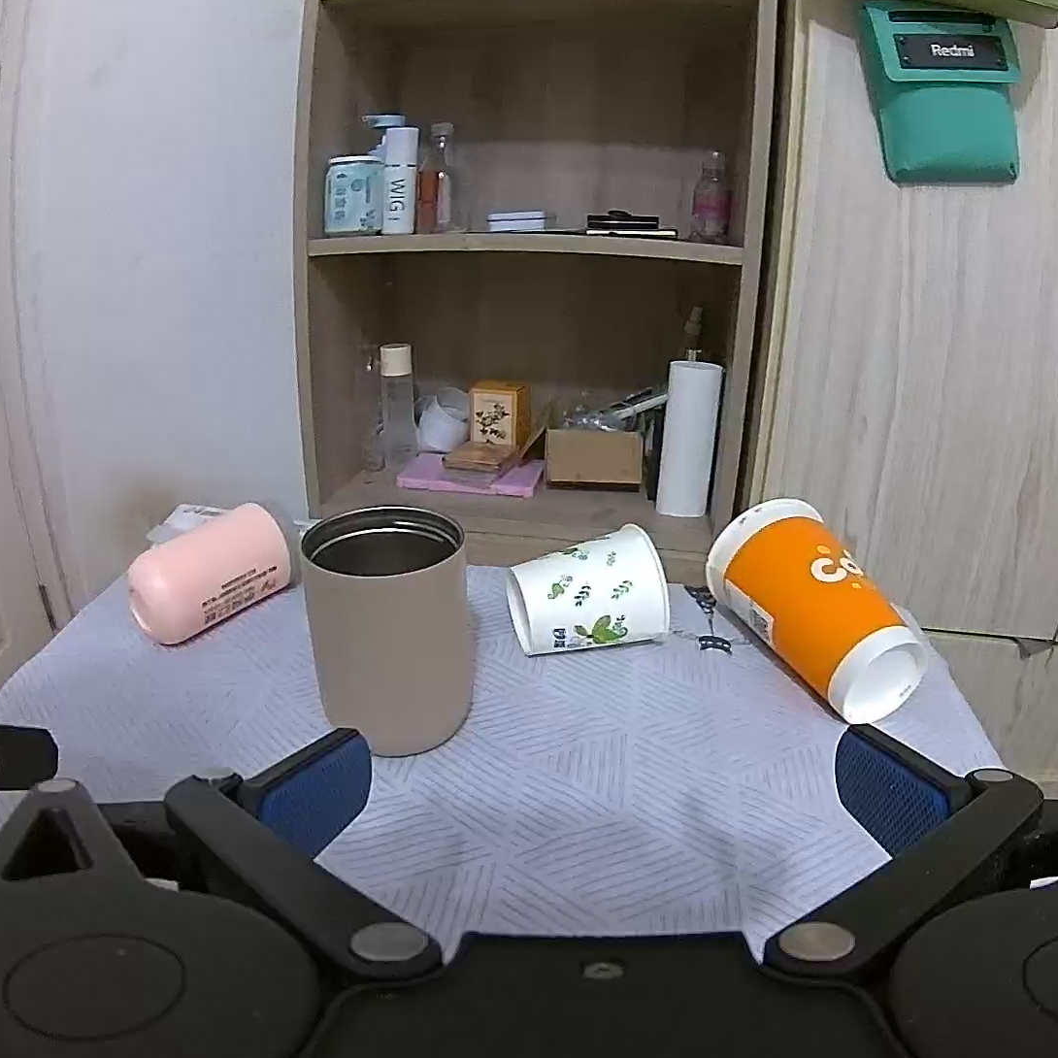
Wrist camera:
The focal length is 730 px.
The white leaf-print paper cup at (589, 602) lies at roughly 408 millimetres from the camera.
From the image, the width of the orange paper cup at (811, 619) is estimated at 72 millimetres.
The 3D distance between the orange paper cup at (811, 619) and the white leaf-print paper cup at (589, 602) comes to 126 millimetres.
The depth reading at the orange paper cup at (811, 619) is 394 millimetres.
